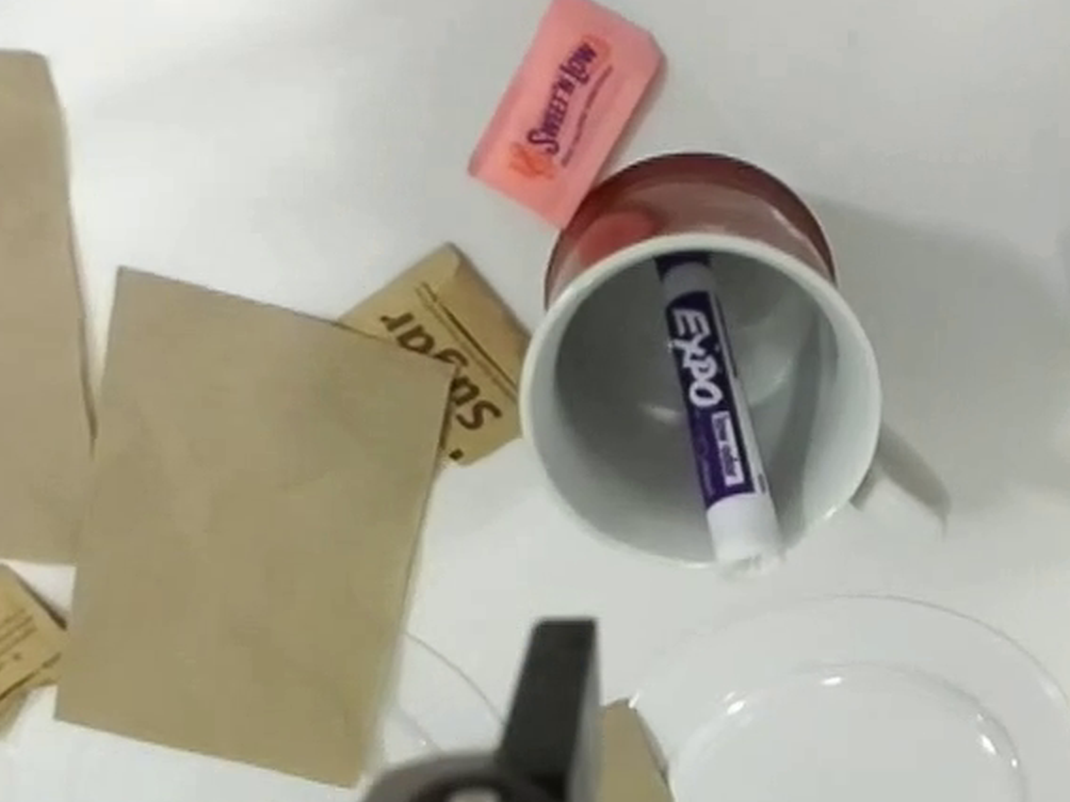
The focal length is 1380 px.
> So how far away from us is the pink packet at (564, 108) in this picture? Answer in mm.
397mm
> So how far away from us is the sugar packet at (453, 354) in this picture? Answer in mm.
434mm
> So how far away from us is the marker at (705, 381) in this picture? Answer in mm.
373mm
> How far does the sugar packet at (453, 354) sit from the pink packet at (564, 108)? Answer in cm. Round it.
9cm
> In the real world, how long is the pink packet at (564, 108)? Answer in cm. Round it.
6cm
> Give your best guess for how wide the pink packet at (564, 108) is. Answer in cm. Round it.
3cm
